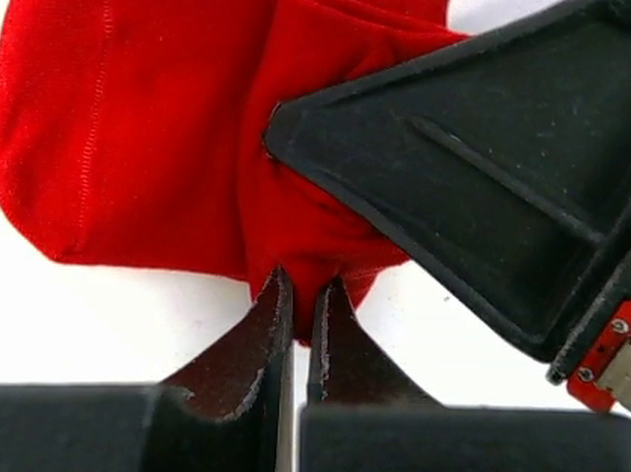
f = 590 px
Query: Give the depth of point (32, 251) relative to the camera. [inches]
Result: 5.7 in
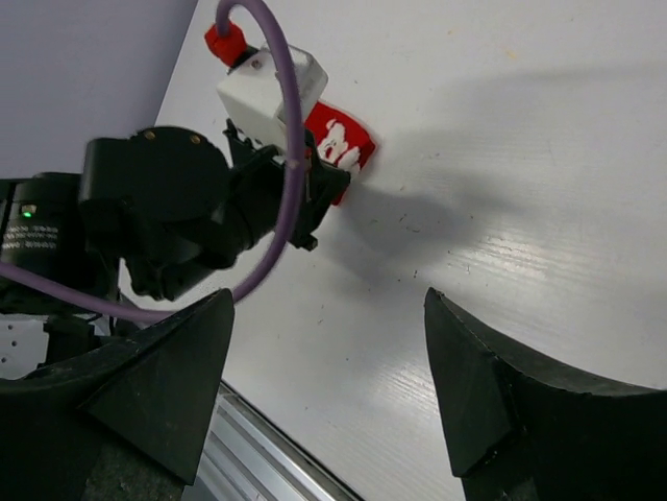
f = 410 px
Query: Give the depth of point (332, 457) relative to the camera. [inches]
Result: 13.6 in
